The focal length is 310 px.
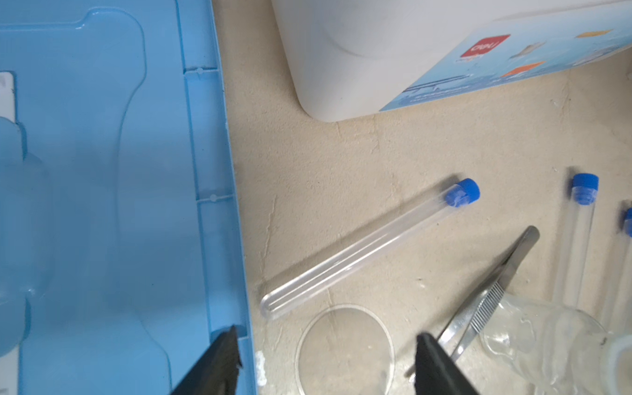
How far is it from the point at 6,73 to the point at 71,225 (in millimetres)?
90

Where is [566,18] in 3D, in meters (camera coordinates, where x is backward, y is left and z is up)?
(-0.119, -0.102, 0.068)

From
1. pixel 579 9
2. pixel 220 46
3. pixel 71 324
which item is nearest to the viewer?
pixel 579 9

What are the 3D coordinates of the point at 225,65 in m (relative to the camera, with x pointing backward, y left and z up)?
(-0.205, 0.060, 0.083)

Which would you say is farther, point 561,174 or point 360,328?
point 561,174

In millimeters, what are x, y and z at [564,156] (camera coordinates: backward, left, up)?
(-244, -201, 31)

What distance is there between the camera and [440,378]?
81 millimetres

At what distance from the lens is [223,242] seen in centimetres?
18.8

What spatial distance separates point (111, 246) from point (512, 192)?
0.27 meters

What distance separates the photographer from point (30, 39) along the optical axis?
0.597 ft

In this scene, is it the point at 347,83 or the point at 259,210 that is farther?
the point at 259,210

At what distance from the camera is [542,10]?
103 mm

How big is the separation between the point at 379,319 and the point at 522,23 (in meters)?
0.17

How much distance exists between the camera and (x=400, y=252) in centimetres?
21.3

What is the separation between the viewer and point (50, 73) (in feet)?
0.60

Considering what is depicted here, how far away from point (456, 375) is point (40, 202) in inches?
8.29

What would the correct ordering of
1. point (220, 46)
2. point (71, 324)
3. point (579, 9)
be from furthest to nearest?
1. point (220, 46)
2. point (71, 324)
3. point (579, 9)

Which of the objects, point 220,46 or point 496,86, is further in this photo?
point 496,86

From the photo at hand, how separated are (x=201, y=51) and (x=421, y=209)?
17.5cm

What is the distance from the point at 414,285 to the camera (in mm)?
212

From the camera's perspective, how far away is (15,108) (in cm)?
17.7

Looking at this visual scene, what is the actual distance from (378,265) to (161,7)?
21.0 cm

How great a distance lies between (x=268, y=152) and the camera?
20.4cm
